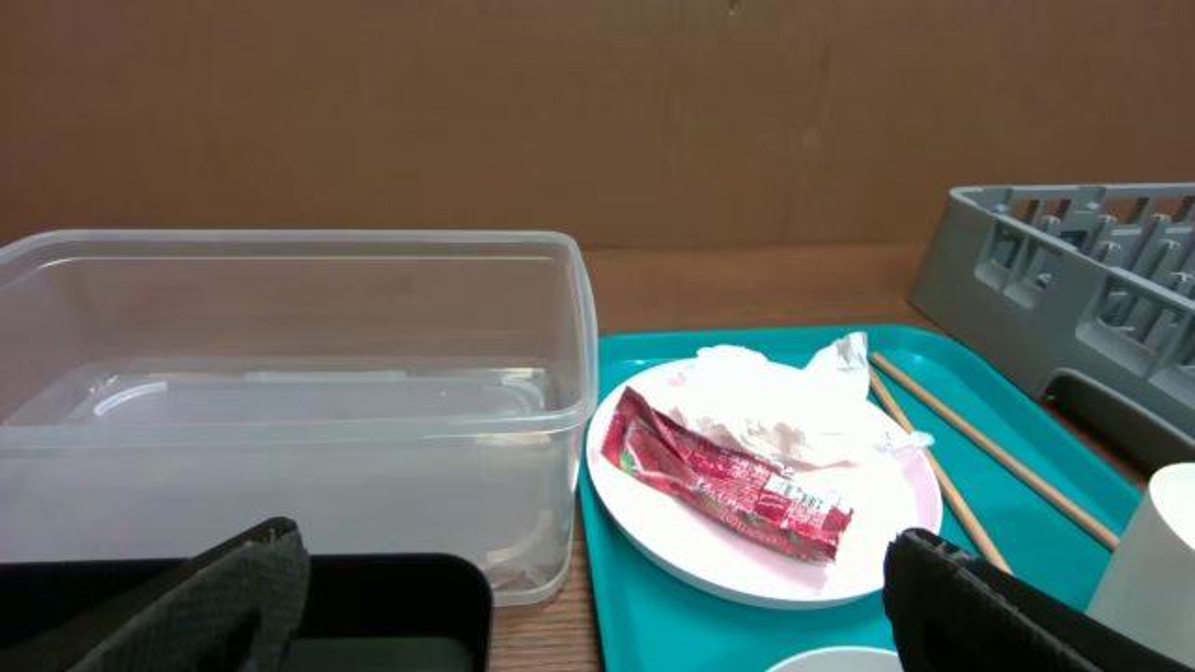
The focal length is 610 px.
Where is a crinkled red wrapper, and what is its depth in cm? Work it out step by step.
Location: (790, 516)
Opposite edges: (611, 423), (839, 540)
Size in pixels = sqrt((839 - 611)^2 + (540 - 423)^2) = 256 px
True size: about 12.9 cm
Distance = focal length * true size / size in pixels = 610 * 12.9 / 256 = 30.7 cm
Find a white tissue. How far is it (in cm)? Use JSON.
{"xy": [790, 413], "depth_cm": 36.3}
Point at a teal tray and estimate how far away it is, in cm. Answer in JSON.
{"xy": [674, 628], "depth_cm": 26.7}
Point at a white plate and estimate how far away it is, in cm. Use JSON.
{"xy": [702, 553], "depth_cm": 29.6}
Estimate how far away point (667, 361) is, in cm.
44.5
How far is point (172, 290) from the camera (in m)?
0.365
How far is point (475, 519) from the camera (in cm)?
25.0
